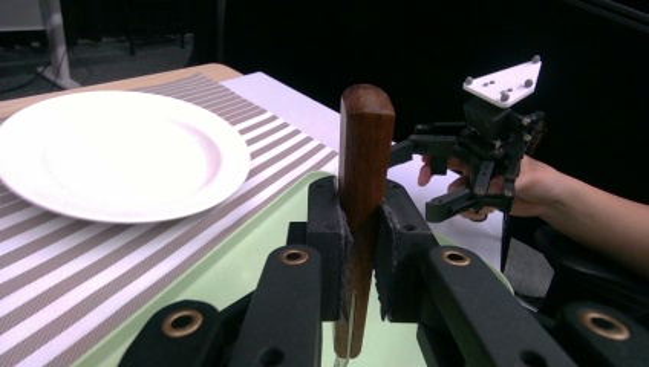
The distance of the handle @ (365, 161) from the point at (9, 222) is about 308 mm.
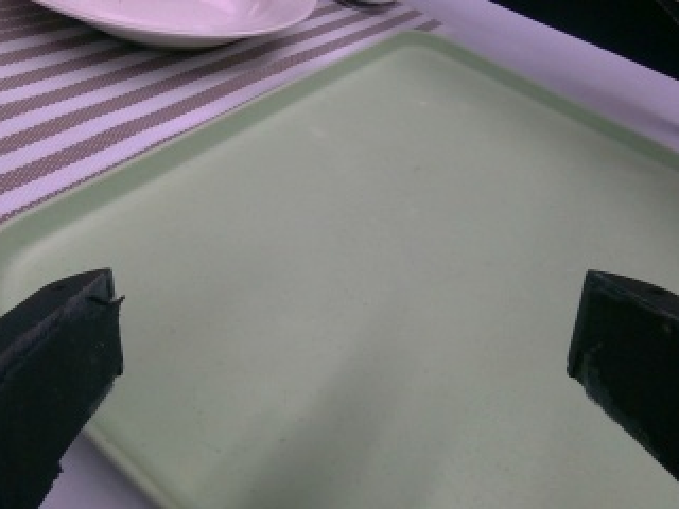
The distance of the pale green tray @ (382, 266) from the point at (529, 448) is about 92 mm.
